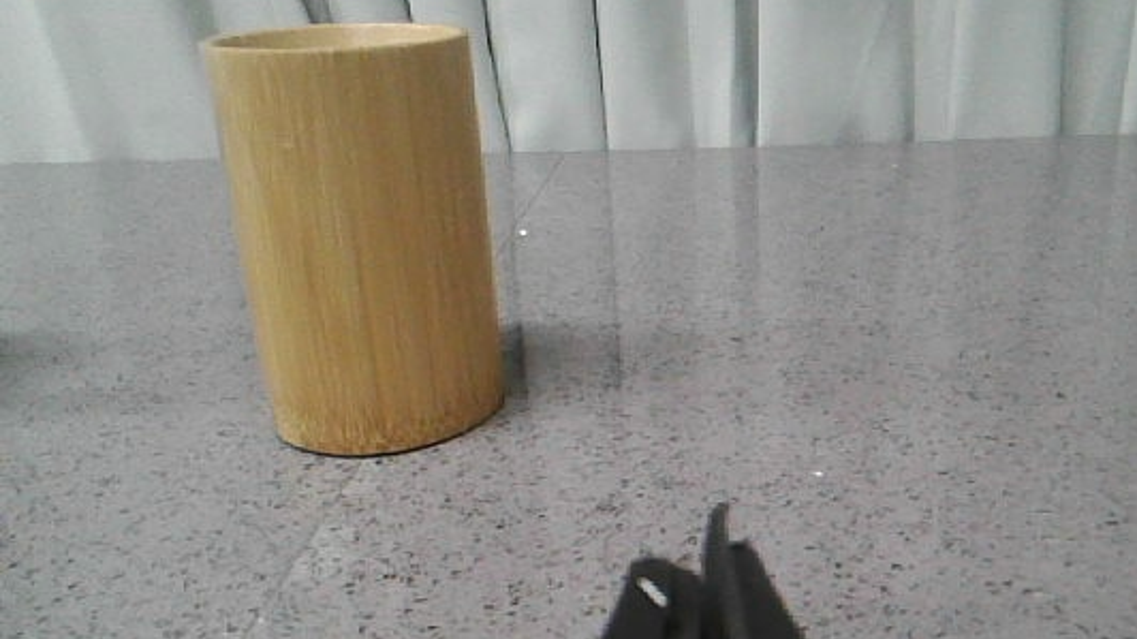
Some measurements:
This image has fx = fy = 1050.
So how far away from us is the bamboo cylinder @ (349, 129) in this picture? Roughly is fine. 309 millimetres
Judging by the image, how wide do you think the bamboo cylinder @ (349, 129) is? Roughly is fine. 76 millimetres
